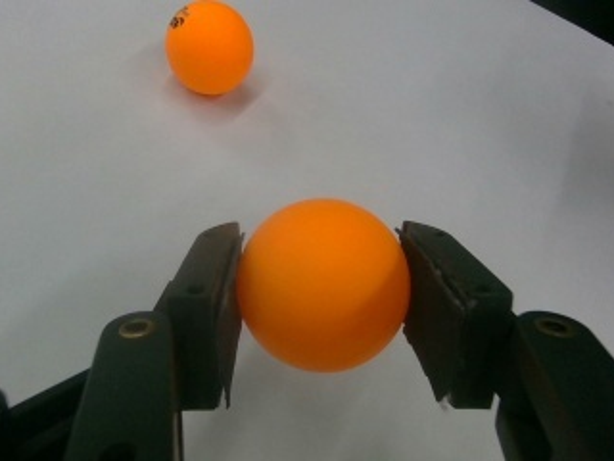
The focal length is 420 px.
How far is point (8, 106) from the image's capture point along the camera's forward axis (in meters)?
0.17

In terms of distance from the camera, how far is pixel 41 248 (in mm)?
141

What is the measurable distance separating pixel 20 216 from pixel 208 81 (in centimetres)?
9.4

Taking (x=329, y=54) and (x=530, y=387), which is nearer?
(x=530, y=387)

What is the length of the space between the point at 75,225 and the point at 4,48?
0.336ft

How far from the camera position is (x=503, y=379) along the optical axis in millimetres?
73

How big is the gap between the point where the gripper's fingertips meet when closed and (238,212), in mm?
68

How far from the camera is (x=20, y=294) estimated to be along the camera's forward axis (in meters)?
0.13

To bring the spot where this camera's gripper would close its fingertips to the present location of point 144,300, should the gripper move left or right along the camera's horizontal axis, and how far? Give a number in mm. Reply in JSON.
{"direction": "left", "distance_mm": 59}

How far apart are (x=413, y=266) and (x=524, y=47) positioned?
0.973ft

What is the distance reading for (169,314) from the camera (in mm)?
69

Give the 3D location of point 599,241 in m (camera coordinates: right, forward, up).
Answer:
(0.153, 0.227, -0.006)

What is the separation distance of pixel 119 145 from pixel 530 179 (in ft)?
0.70

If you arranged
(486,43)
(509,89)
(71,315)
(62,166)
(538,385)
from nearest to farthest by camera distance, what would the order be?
(538,385) → (71,315) → (62,166) → (509,89) → (486,43)

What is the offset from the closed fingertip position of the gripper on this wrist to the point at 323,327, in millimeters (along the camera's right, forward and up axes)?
(1, -36, -10)

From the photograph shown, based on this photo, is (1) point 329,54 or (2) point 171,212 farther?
(1) point 329,54

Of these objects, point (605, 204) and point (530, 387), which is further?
point (605, 204)

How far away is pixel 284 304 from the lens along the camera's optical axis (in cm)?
7.8

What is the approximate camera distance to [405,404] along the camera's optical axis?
151 mm

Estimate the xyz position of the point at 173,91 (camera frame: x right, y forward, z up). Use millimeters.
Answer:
(-65, 197, 67)

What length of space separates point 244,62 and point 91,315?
0.12 metres

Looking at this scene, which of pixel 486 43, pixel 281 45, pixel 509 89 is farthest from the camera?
pixel 486 43

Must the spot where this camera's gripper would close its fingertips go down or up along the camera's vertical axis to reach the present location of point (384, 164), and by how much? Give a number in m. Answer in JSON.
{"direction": "up", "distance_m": 0.041}

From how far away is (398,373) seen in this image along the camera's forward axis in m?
0.16

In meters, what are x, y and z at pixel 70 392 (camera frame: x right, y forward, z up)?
(-0.037, 0.062, -0.025)

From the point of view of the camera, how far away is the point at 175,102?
0.19 m
